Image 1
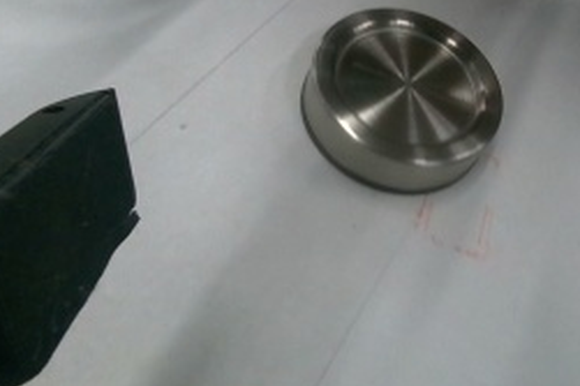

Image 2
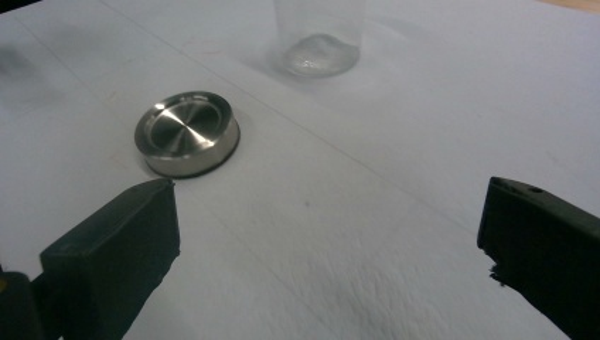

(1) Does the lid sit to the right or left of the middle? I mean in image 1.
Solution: right
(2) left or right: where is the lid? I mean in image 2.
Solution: left
